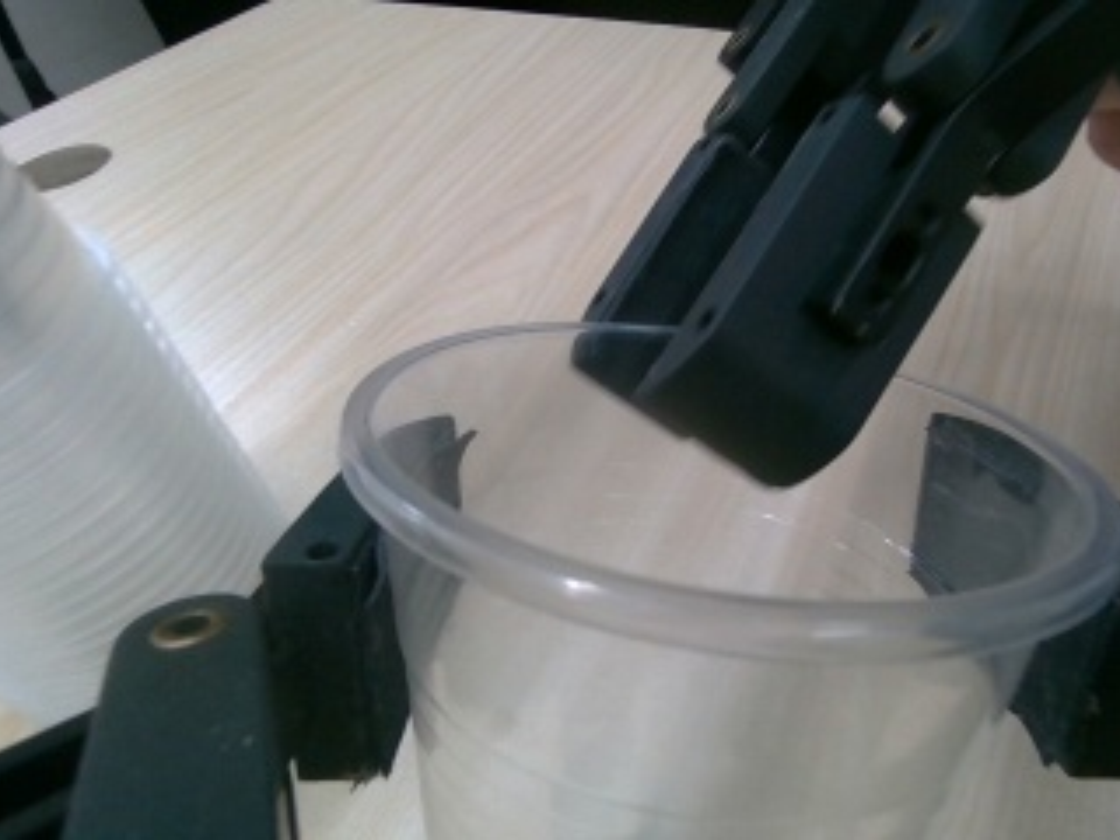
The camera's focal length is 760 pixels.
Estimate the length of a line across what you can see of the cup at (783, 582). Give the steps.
Physical span ≈ 6.5 cm
Opposite edges: (393, 582), (1118, 582)
Span in pixels = 1118 - 393 = 725 px
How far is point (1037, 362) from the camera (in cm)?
23.4
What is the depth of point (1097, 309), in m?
0.25
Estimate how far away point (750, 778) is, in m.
0.06
